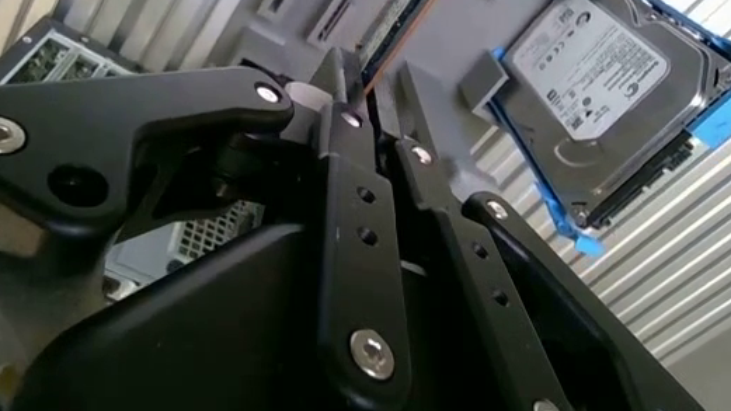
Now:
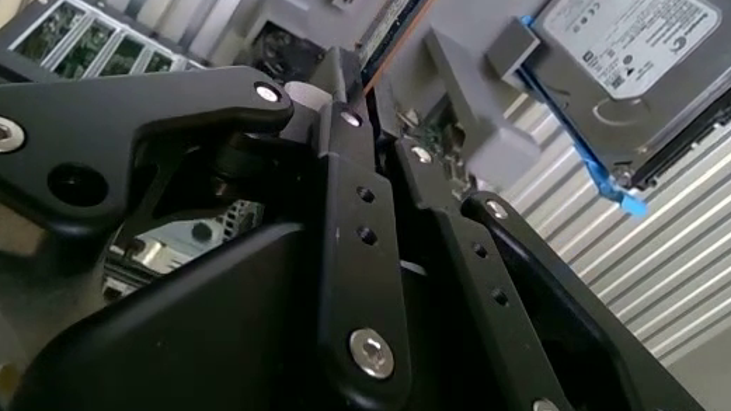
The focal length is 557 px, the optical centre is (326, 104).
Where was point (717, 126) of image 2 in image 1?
[666, 171]
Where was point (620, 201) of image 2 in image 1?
[576, 240]
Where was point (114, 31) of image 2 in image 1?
[97, 66]
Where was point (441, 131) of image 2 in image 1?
hidden
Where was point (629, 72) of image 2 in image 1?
[587, 113]
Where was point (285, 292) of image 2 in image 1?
on the gripper
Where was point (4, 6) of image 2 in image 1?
out of view
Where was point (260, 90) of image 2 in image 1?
on the gripper
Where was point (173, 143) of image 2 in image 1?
on the gripper
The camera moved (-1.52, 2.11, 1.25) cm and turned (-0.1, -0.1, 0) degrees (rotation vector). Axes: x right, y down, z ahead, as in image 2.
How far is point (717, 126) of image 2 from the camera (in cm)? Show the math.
Same point in image 1: (666, 171)
Lens distortion: small
Without the rotation = (666, 171) rotated by (0.1, 0.1, 0) degrees = (667, 170)
Parallax in x = 667 - 717 = -50 px
Pixels from centre = 667 - 326 = 341 px
Depth = (focal length * move right - pixels from centre * move ahead) / parallax = (557 * (-1.52) - 341 * 1.25) / (-50) = (-846.64 - 426.25) / (-50) = -1272.89 / (-50) = 25.5 cm
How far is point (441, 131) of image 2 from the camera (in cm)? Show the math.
Same point in image 1: hidden, so can't triangulate
Depth by eye: about 38.9 cm
